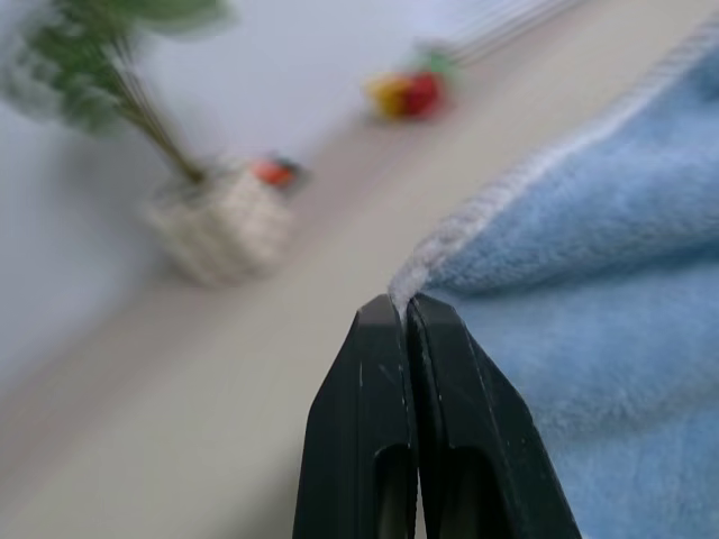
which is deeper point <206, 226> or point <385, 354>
point <206, 226>

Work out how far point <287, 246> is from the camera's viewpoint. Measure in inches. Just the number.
15.3

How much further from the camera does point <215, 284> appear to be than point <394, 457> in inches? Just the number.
13.1

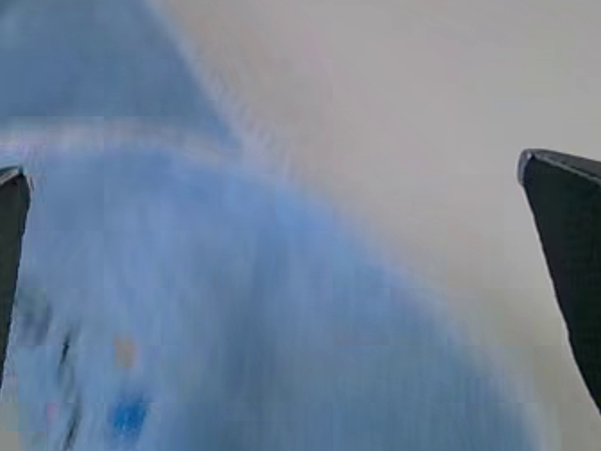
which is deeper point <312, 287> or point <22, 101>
point <22, 101>

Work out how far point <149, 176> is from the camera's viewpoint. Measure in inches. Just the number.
9.3

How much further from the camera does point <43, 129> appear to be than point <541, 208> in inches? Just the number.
5.5

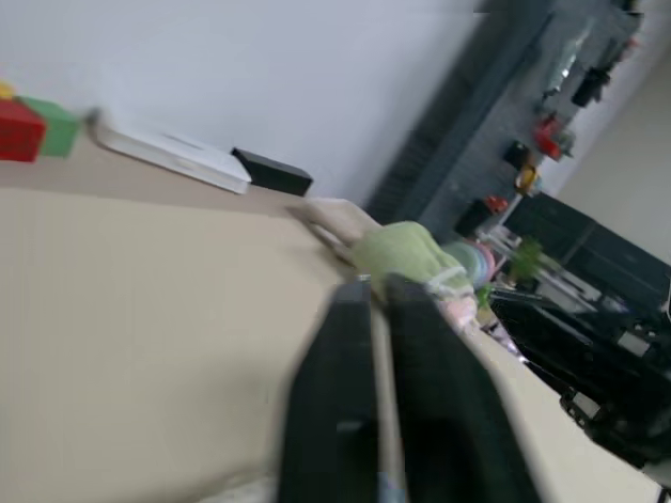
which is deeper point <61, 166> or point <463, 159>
point <463, 159>

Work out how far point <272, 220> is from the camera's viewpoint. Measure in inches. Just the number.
23.3

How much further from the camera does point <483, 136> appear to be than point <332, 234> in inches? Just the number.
18.7

